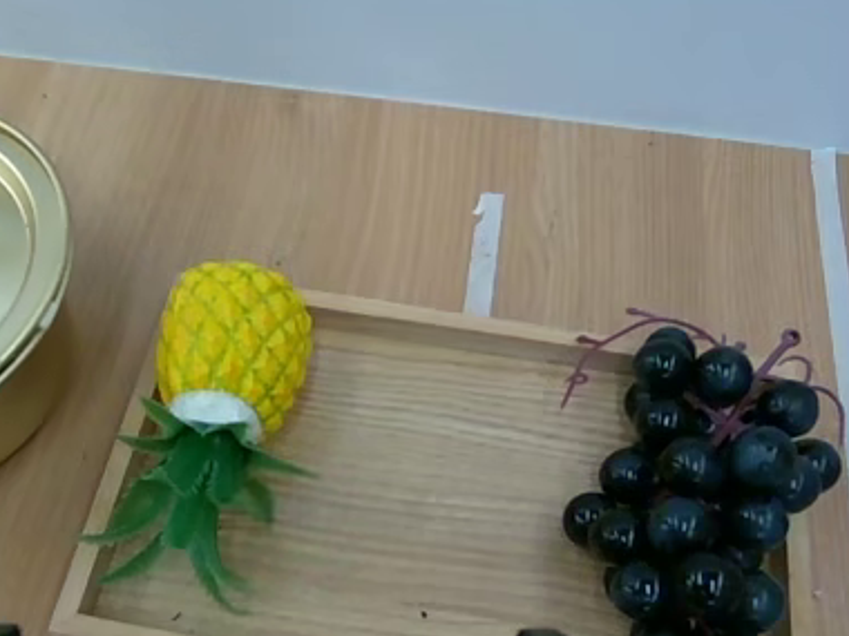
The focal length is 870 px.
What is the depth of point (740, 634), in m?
0.269
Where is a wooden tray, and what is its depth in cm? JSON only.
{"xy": [401, 567], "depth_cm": 32.8}
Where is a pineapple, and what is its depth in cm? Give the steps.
Pixel: (233, 355)
Endpoints: (181, 548), (274, 273)
Size in the image = √((274 − 181)² + (548 − 273)²) = 290 px
Real size ≈ 10.7 cm
Depth = focal length × real size ÷ size in the image = 870 × 10.7 ÷ 290 = 32.1 cm
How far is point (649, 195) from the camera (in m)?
0.427
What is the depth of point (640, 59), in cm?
41.3
